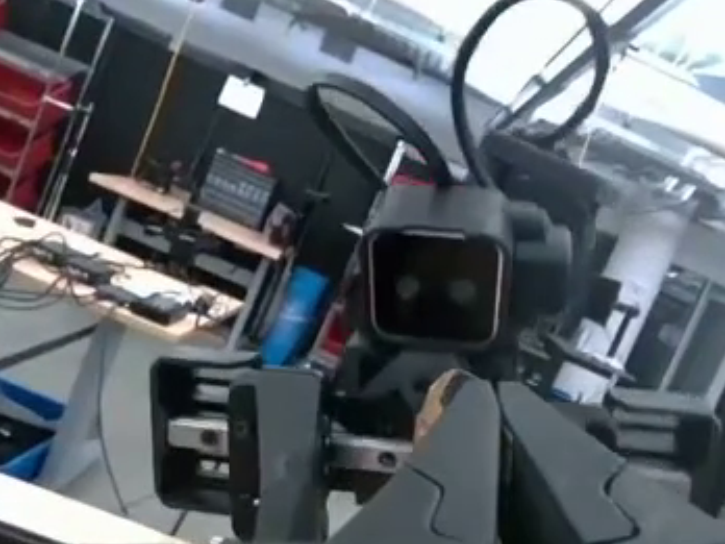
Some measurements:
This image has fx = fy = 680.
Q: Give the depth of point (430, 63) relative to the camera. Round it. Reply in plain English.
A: Seen from the camera, point (430, 63) lies at a depth of 4.8 meters.
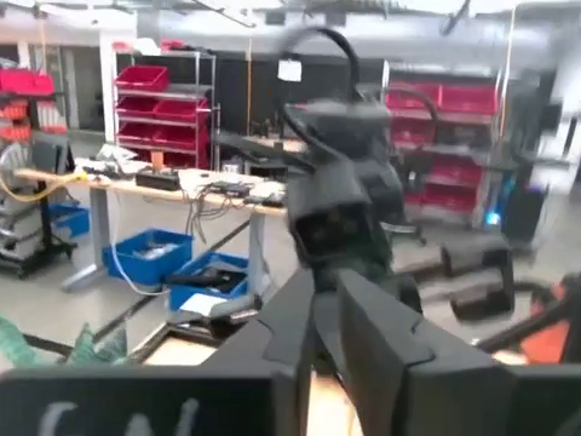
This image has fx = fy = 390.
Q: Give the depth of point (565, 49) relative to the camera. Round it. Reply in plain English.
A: Seen from the camera, point (565, 49) lies at a depth of 3.8 meters.
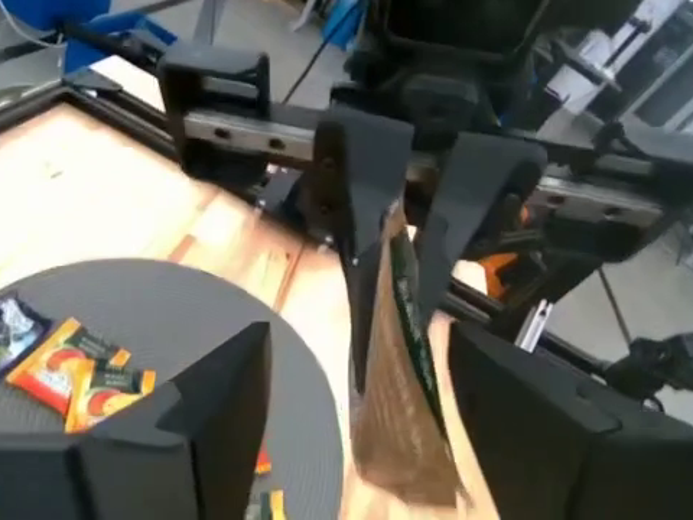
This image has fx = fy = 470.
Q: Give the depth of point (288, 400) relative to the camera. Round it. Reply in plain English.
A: Seen from the camera, point (288, 400) lies at a depth of 0.5 meters.
